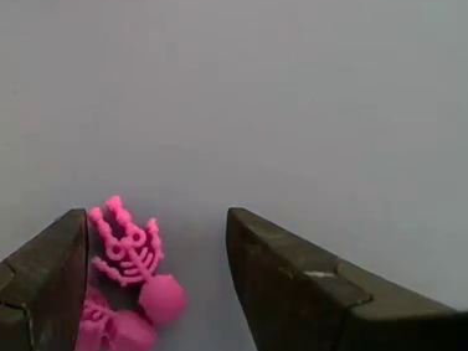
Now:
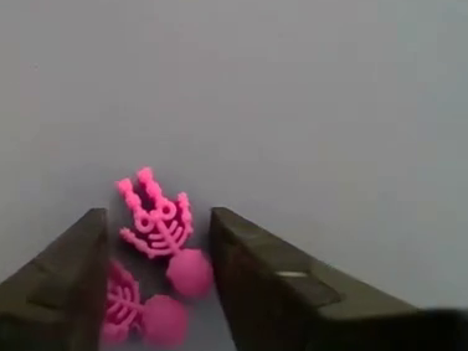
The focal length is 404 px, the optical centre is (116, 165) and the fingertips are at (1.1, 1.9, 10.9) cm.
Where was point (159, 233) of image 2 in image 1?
[130, 260]
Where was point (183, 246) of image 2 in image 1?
[154, 272]
